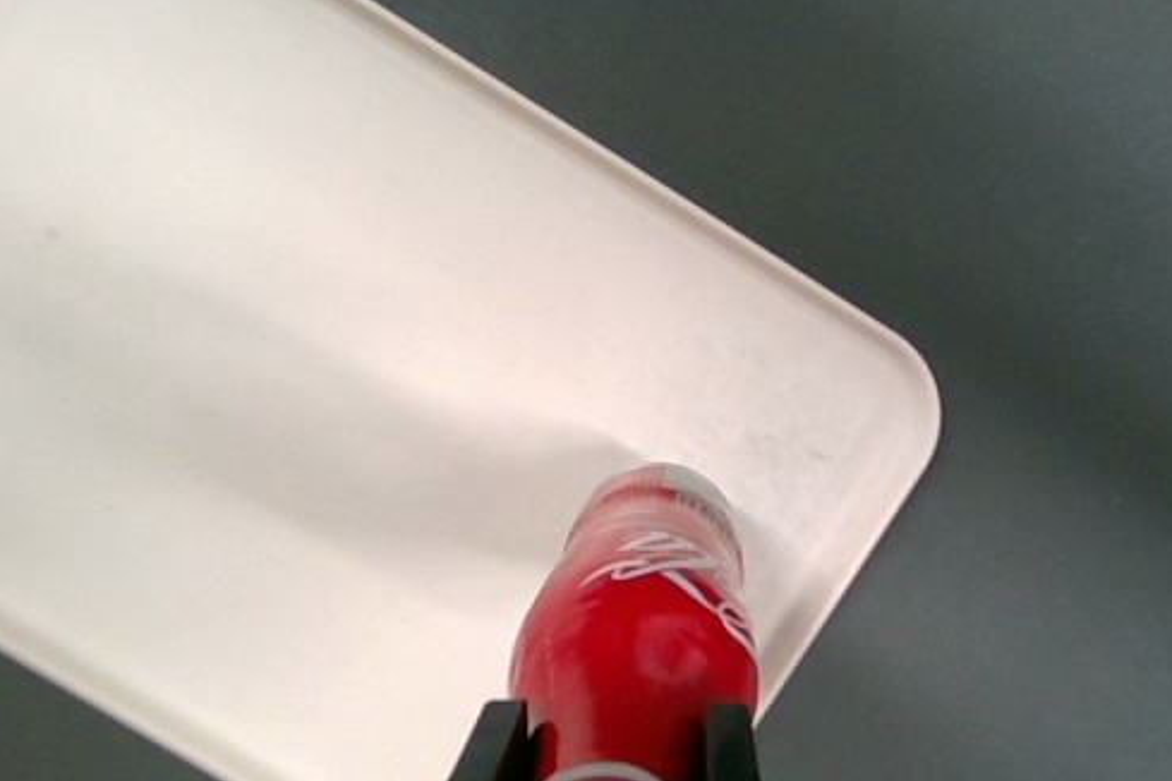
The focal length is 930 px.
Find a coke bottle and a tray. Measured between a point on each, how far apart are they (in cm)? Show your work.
Coke bottle: at (636, 633), depth: about 15.9 cm
Tray: at (279, 329), depth: about 33.8 cm
Difference in the image plane: about 15.4 cm
Depth difference = 33.8 - 15.9 = 17.9 cm
Straight-line distance = sqrt(difference in the image plane^2 + depth difference^2) = sqrt(15.4^2 + 17.9^2) = 23.6 cm
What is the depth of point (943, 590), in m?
0.355
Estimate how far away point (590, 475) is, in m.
0.345
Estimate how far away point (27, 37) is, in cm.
32.7
